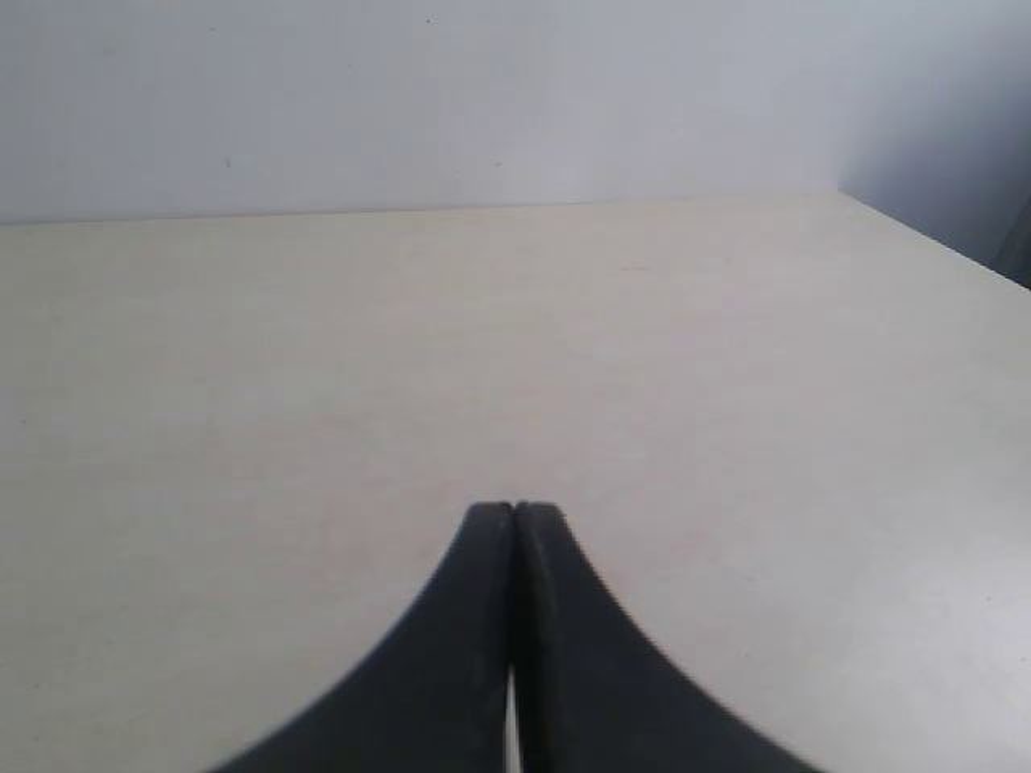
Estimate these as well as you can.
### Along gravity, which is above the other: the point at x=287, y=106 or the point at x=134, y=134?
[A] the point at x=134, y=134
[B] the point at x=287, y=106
[B] the point at x=287, y=106

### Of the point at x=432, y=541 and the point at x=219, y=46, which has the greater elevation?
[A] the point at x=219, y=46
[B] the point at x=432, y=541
[A] the point at x=219, y=46

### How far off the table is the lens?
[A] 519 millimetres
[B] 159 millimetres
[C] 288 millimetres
[C] 288 millimetres

